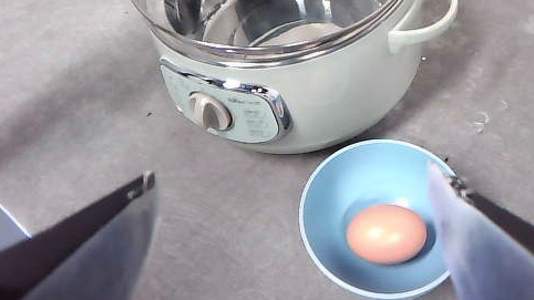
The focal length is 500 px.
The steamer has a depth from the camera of 378 mm.
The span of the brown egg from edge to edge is 42 mm.
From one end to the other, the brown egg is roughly 59 mm.
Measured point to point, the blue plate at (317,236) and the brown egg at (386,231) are 50 mm apart.
